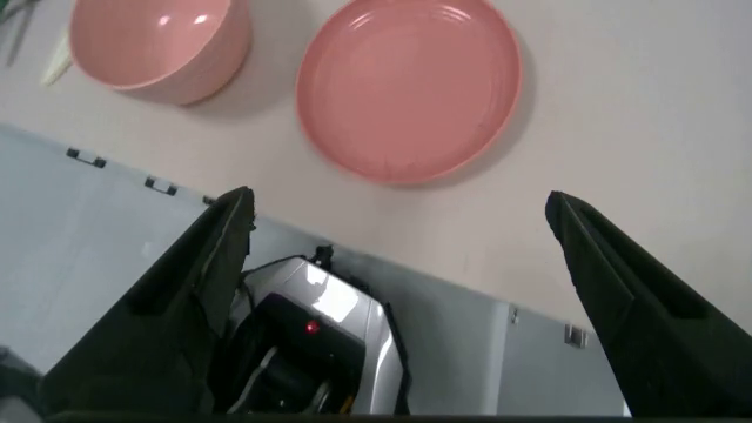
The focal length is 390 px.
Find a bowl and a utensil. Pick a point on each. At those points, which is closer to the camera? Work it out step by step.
Bowl: pixel (160, 47), depth ≈ 37.1 cm
Utensil: pixel (411, 74), depth ≈ 32.0 cm
Comparison: 32.0 < 37.1
Closer to the camera: utensil
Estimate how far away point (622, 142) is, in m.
0.27
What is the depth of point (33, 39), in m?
0.43
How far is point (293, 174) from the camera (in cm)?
31.7
